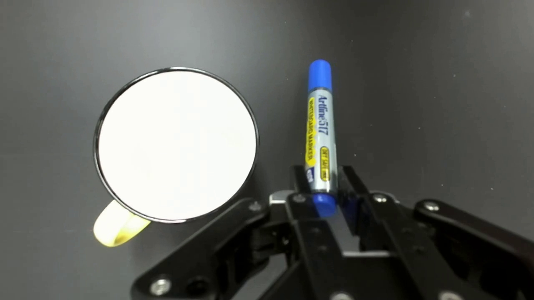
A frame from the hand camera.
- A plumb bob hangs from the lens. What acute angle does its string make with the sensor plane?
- ~79°.
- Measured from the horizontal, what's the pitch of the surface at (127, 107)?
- ~10°.
